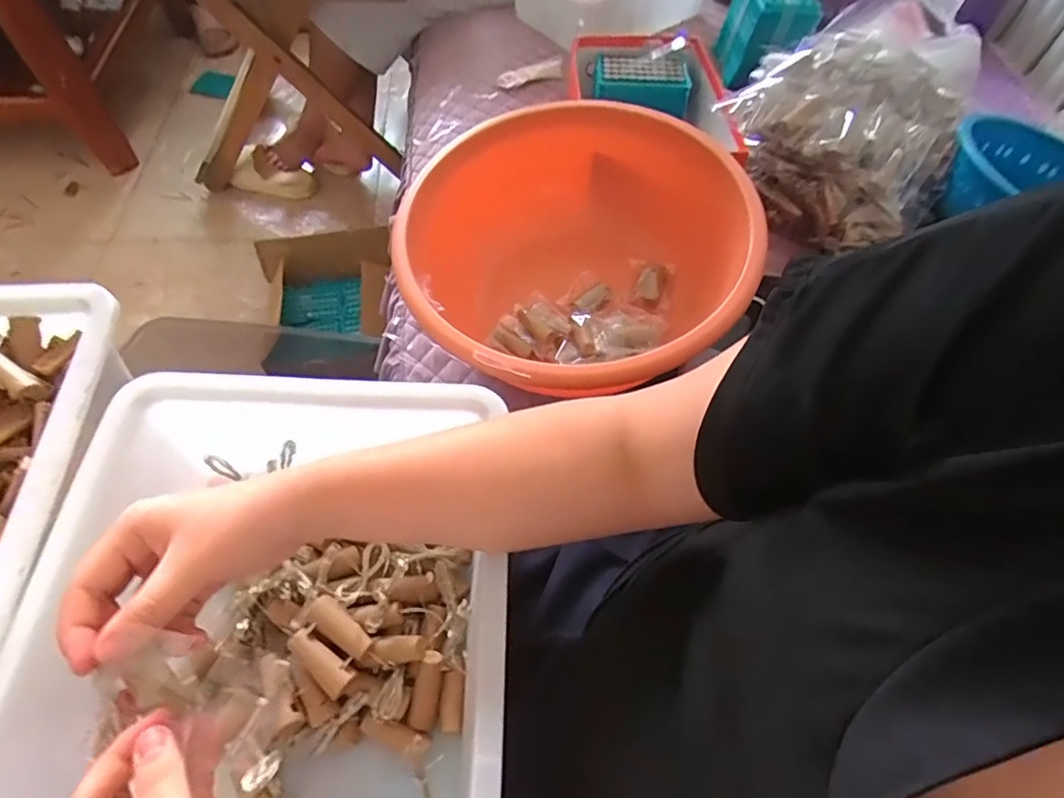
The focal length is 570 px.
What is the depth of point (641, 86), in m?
0.843
